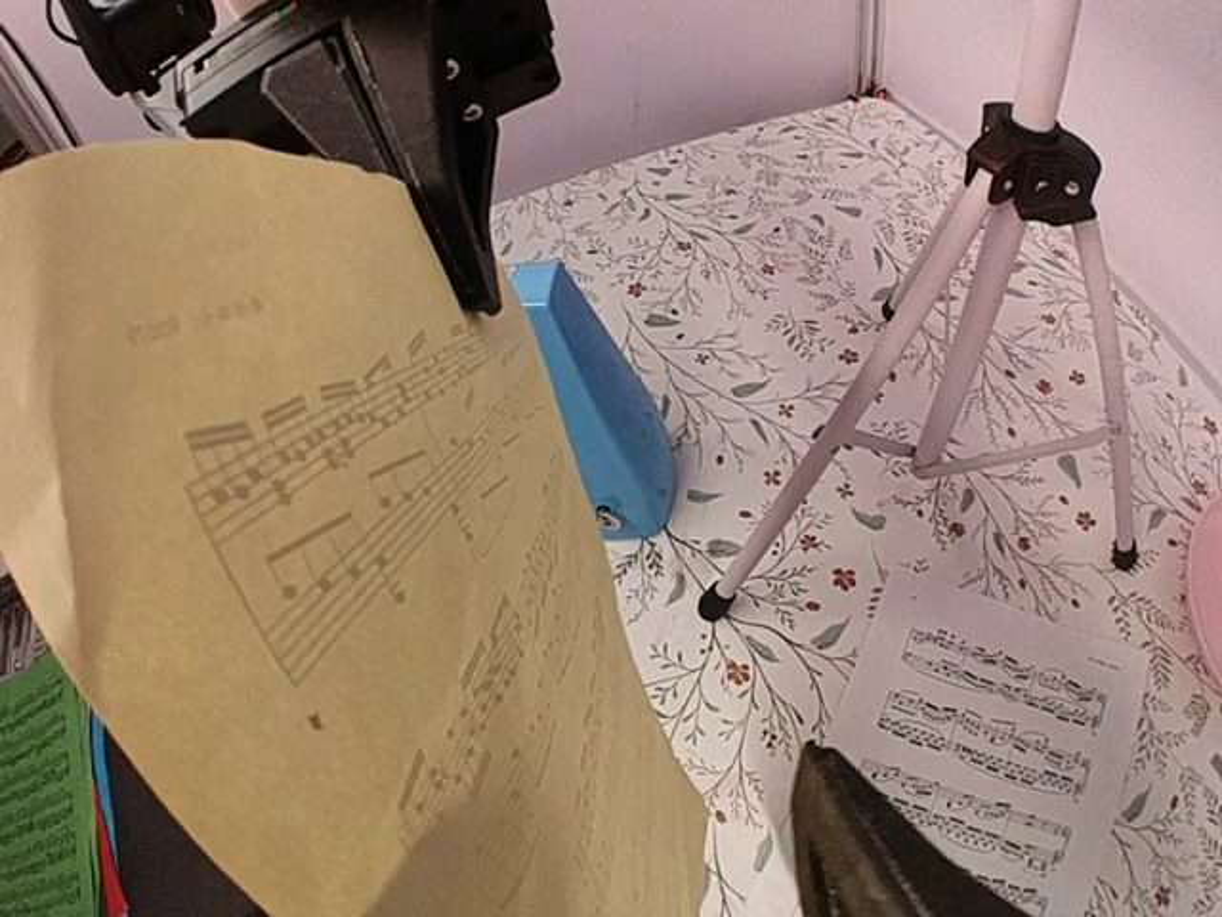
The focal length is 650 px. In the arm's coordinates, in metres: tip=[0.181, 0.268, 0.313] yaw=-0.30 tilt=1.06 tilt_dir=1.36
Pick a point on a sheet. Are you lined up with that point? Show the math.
Sheet: pixel (986, 715)
Spot straight below the gripper: (704, 831)
Gap right in the image ~ 0.185 m
Gap up in the image ~ 0.046 m
Image right, in the arm's axes = (cos(yaw), sin(yaw)) = (cos(-0.30), sin(-0.30)) = (0.955, -0.296)
Image up, in the arm's axes = (-sin(yaw), cos(yaw)) = (0.296, 0.955)
Move = gap right * image right + gap up * image up = 0.185 * (0.955, -0.296) + 0.046 * (0.296, 0.955) = (0.190, -0.011) m
Target = tip + move = (0.181, 0.268) + (0.190, -0.011) = (0.371, 0.257) m
Distance to move = sqrt(0.190**2 + (-0.011)**2) = 0.190 m
Lined up (within 0.02 m)? 0.190 >= 0.02, so no
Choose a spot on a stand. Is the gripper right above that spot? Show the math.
Stand: pixel (1033, 172)
Spot straight below the gripper: (704, 831)
Gap right in the image ~ 0.166 m
Gap up in the image ~ 0.193 m
Image right, in the arm's axes = (cos(yaw), sin(yaw)) = (cos(-0.30), sin(-0.30)) = (0.955, -0.296)
Image up, in the arm's axes = (-sin(yaw), cos(yaw)) = (0.296, 0.955)
Move = gap right * image right + gap up * image up = 0.166 * (0.955, -0.296) + 0.193 * (0.296, 0.955) = (0.216, 0.135) m
Target = tip + move = (0.181, 0.268) + (0.216, 0.135) = (0.397, 0.403) m
Distance to move = sqrt(0.216**2 + 0.135**2) = 0.255 m
Lined up (within 0.02 m)? 0.255 >= 0.02, so no
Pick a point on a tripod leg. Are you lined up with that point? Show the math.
Tripod leg: pixel (969, 214)
Spot straight below the gripper: (704, 831)
Gap right in the image ~ 0.138 m
Gap up in the image ~ 0.192 m
Image right, in the arm's axes = (cos(yaw), sin(yaw)) = (cos(-0.30), sin(-0.30)) = (0.955, -0.296)
Image up, in the arm's axes = (-sin(yaw), cos(yaw)) = (0.296, 0.955)
Move = gap right * image right + gap up * image up = 0.138 * (0.955, -0.296) + 0.192 * (0.296, 0.955) = (0.189, 0.143) m
Target = tip + move = (0.181, 0.268) + (0.189, 0.143) = (0.370, 0.411) m
Distance to move = sqrt(0.189**2 + 0.143**2) = 0.237 m
Lined up (within 0.02 m)? 0.237 >= 0.02, so no
